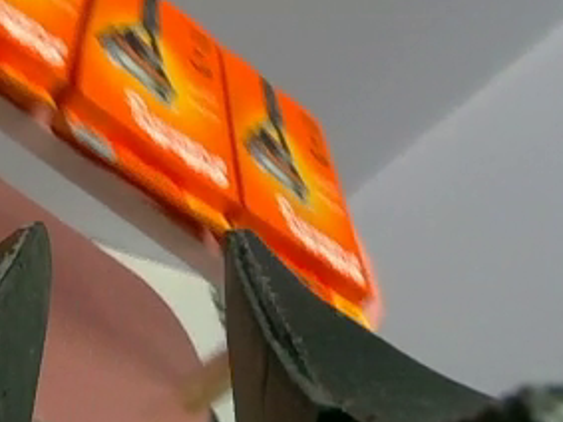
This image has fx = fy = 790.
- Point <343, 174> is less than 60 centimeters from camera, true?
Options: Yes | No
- No
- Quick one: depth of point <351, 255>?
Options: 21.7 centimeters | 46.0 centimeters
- 46.0 centimeters
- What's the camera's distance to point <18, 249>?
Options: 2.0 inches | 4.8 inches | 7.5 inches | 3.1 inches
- 4.8 inches
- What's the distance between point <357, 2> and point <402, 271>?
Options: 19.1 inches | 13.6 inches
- 13.6 inches
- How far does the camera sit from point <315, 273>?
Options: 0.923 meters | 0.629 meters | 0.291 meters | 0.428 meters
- 0.428 meters
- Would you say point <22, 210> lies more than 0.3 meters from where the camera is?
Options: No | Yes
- Yes
